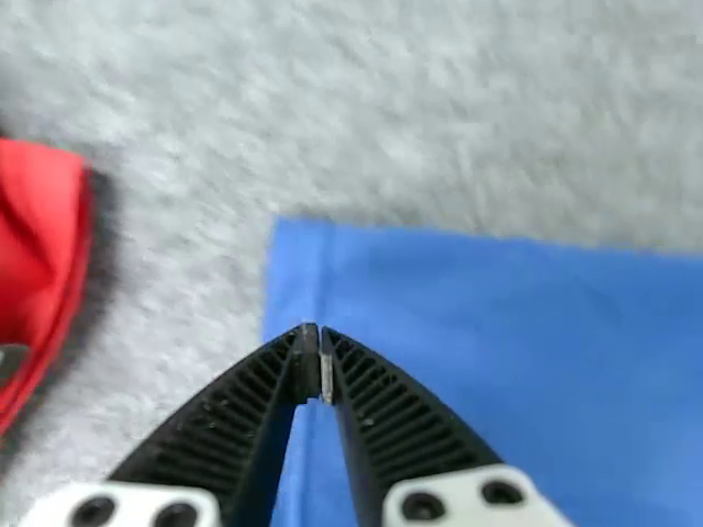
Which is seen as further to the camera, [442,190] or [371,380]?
[442,190]

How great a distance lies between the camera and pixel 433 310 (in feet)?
0.552

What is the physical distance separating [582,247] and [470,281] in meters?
0.039

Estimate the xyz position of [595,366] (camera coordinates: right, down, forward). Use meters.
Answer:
(0.088, 0.037, 0.171)

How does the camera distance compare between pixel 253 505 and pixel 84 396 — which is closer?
pixel 253 505

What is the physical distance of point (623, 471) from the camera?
0.176 metres

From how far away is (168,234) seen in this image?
16.1 centimetres

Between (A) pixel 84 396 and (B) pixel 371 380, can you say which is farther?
(A) pixel 84 396

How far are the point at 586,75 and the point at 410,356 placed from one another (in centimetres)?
10.5

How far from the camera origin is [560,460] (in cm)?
17.5

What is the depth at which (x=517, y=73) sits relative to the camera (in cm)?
15.3

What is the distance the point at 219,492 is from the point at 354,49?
0.124m

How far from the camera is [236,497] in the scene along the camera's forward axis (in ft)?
0.246

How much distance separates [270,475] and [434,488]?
3.6 cm

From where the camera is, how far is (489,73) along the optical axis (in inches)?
6.01

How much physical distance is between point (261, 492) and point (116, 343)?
4.03 inches

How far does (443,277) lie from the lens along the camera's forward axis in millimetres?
166

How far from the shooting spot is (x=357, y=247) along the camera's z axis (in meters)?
0.163

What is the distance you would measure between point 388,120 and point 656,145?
0.284 ft

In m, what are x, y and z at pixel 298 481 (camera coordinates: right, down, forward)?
(-0.014, 0.080, 0.180)

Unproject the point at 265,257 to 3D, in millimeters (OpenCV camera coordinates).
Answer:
(-24, 0, 164)
